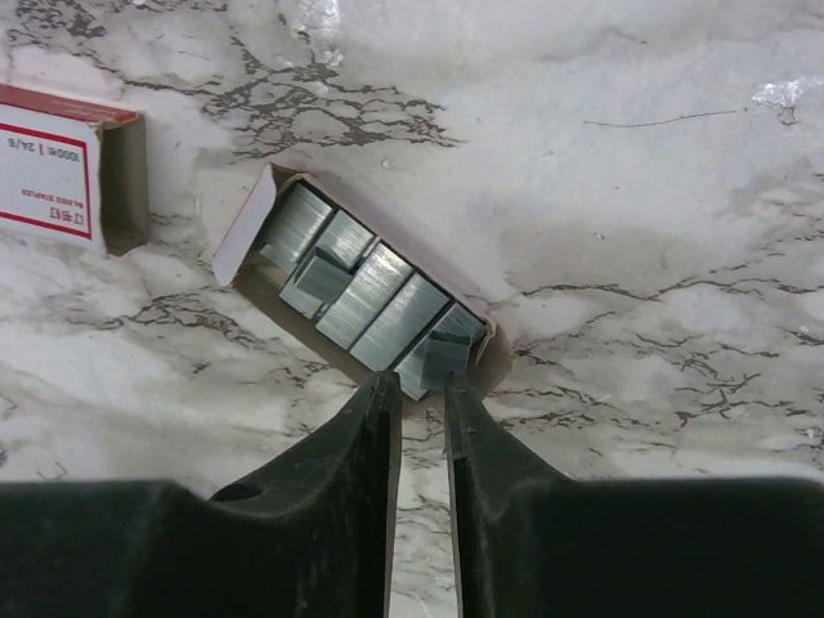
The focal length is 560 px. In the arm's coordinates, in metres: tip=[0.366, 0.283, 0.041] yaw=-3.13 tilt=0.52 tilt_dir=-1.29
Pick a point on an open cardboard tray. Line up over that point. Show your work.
Open cardboard tray: at (237, 238)
Spot straight below the gripper: (432, 356)
Error right in the image: about -0.053 m
Error up in the image: about 0.036 m
Image right, in the arm's axes = (cos(yaw), sin(yaw)) = (cos(-3.13), sin(-3.13)) = (-1.000, -0.012)
Image up, in the arm's axes = (-sin(yaw), cos(yaw)) = (0.012, -1.000)
Move = error right * image right + error up * image up = -0.053 * (-1.000, -0.012) + 0.036 * (0.012, -1.000) = (0.053, -0.035) m
Goal = tip + move = (0.366, 0.283) + (0.053, -0.035) = (0.419, 0.248) m
Distance to move = sqrt(0.053^2 + (-0.035)^2) = 0.064 m
Lined up to begin with (within 0.02 m)? 0.064 >= 0.02, so no
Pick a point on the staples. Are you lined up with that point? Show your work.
Staples: at (362, 290)
Spot straight below the gripper: (432, 356)
Error right in the image: about -0.020 m
Error up in the image: about 0.020 m
Image right, in the arm's axes = (cos(yaw), sin(yaw)) = (cos(-3.13), sin(-3.13)) = (-1.000, -0.012)
Image up, in the arm's axes = (-sin(yaw), cos(yaw)) = (0.012, -1.000)
Move = error right * image right + error up * image up = -0.020 * (-1.000, -0.012) + 0.020 * (0.012, -1.000) = (0.020, -0.020) m
Goal = tip + move = (0.366, 0.283) + (0.020, -0.020) = (0.386, 0.263) m
Distance to move = sqrt(0.020^2 + (-0.020)^2) = 0.028 m
Lined up (within 0.02 m)? 0.028 >= 0.02, so no
